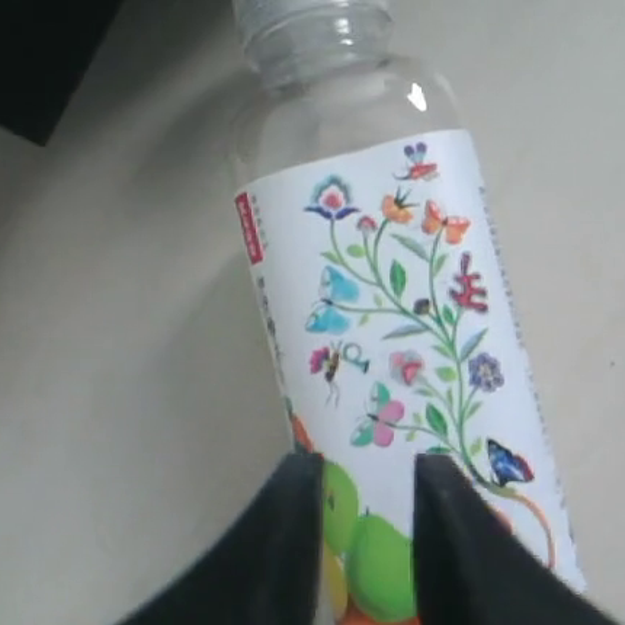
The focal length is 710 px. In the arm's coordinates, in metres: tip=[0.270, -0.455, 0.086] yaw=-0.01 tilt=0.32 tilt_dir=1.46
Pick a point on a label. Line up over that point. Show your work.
Label: pixel (401, 356)
Where the gripper would land: (369, 452)
Gap right in the picture ~ 0.007 m
Gap up in the picture ~ 0.022 m
Picture right, in the arm's axes = (cos(yaw), sin(yaw)) = (cos(-0.01), sin(-0.01)) = (1.000, -0.010)
Picture up, in the arm's axes = (-sin(yaw), cos(yaw)) = (0.010, 1.000)
Move = gap right * picture right + gap up * picture up = 0.007 * (1.000, -0.010) + 0.022 * (0.010, 1.000) = (0.007, 0.022) m
New position = tip + move = (0.270, -0.455) + (0.007, 0.022) = (0.277, -0.433) m
Distance to move = sqrt(0.007**2 + 0.022**2) = 0.023 m
Lined up to begin with (within 0.02 m)? 0.023 >= 0.02, so no
